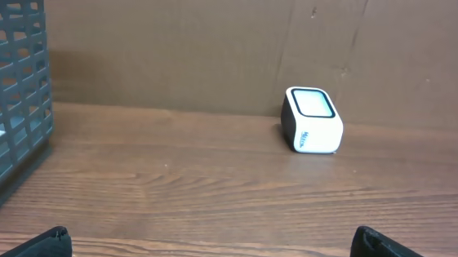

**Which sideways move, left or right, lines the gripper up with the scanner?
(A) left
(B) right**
B

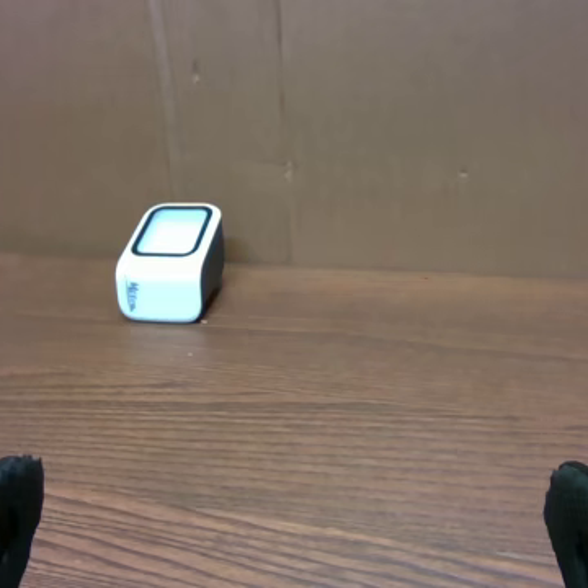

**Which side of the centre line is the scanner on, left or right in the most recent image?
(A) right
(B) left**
B

